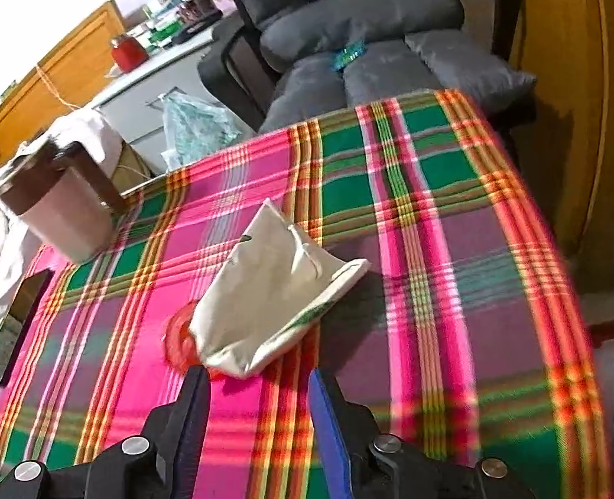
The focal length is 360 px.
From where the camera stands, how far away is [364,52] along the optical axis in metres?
0.559

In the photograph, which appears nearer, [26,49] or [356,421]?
[356,421]

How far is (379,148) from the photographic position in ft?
0.870

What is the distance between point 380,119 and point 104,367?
291mm

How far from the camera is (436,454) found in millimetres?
121

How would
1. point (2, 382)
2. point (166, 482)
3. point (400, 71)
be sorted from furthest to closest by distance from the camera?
1. point (400, 71)
2. point (2, 382)
3. point (166, 482)

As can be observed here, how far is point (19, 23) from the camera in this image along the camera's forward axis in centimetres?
96.1

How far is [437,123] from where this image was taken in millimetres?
263

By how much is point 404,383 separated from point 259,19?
0.761 m

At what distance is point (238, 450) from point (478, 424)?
0.108 meters

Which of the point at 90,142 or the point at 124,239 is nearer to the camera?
the point at 124,239

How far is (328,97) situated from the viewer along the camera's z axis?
1.628 ft

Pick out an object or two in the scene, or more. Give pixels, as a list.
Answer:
- crumpled white wrapper (270, 291)

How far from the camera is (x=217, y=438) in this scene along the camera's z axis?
0.156 meters

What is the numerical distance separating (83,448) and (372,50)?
25.97 inches

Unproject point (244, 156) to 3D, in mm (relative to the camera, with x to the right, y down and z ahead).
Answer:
(-57, -88, 333)

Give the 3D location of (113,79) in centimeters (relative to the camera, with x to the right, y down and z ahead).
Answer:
(-51.5, -49.4, 83.2)

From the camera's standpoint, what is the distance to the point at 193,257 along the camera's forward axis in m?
0.260
